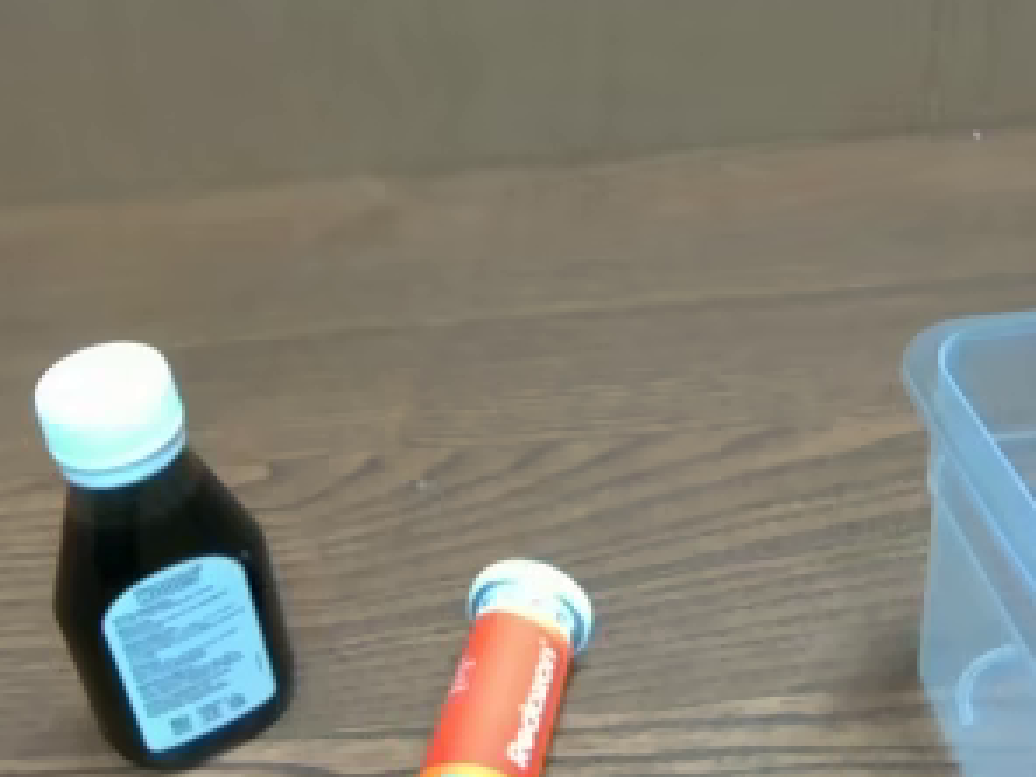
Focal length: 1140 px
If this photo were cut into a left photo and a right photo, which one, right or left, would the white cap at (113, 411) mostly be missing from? right
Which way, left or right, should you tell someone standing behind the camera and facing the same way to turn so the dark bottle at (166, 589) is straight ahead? left
